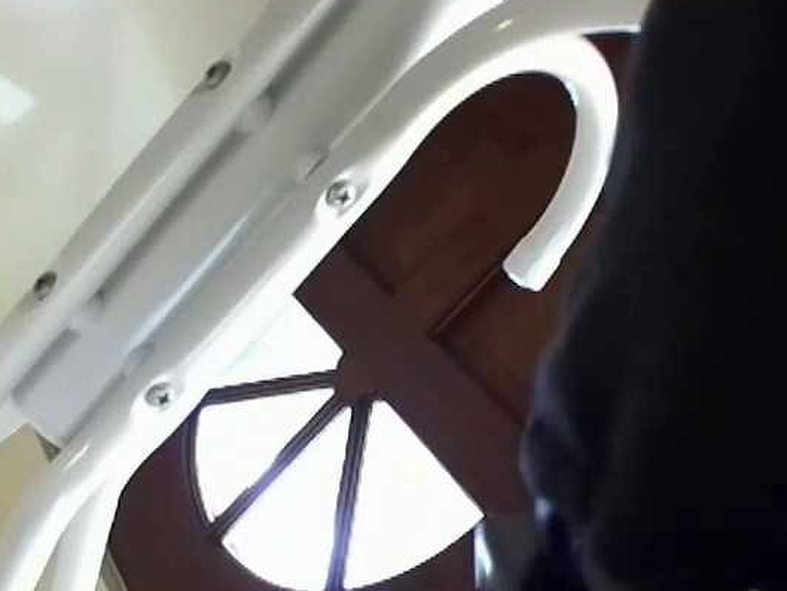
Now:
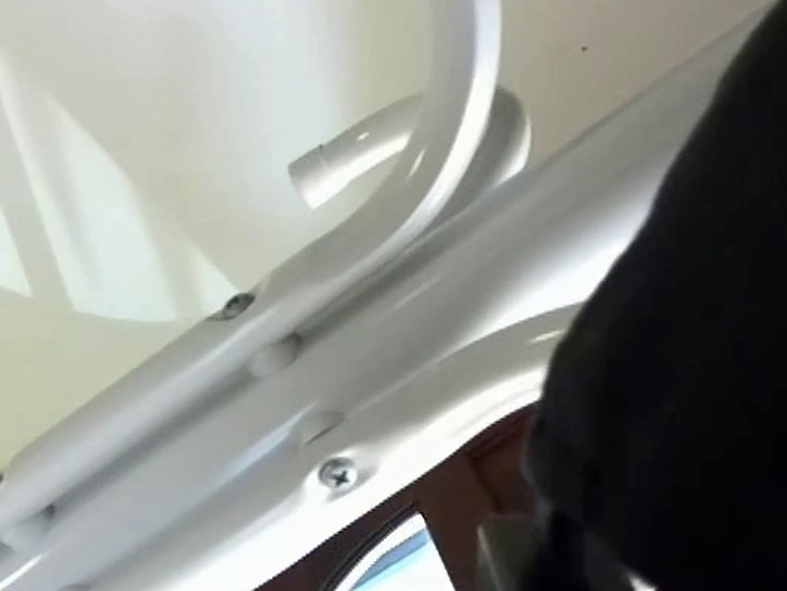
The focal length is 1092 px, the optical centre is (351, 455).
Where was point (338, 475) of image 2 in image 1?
[341, 195]
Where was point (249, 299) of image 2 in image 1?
[226, 67]
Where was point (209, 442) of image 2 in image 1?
[222, 198]
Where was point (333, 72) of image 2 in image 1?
out of view
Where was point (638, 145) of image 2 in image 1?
out of view
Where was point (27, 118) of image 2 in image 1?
out of view
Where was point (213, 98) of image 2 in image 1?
out of view
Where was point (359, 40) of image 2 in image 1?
out of view
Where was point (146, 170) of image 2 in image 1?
out of view
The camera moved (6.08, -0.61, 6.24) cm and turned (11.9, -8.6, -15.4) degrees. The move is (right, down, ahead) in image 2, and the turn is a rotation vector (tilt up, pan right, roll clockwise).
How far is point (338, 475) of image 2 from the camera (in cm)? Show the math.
In image 1: (341, 195)
Lens distortion: small
Without the rotation = (341, 195) rotated by (-11.9, 8.6, 15.4) degrees = (541, 451)
Disparity in x = 541 - 338 = 203 px
Pixels from centre = 541 - 351 = 190 px
Depth = (focal length × move right - pixels from centre × move ahead) / disparity = (1092 × 6.08 - 190 × 6.24) / 203 = (6639.36 - 1185.6) / 203 = 5453.76 / 203 = 26.9 cm
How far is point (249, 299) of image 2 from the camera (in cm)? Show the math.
In image 1: (226, 67)
Lens distortion: small
Without the rotation = (226, 67) rotated by (-11.9, 8.6, 15.4) degrees = (464, 309)
Disparity in x = 464 - 249 = 215 px
Pixels from centre = 464 - 351 = 113 px
Depth = (focal length × move right - pixels from centre × move ahead) / disparity = (1092 × 6.08 - 113 × 6.24) / 215 = (6639.36 - 705.12) / 215 = 5934.24 / 215 = 27.6 cm
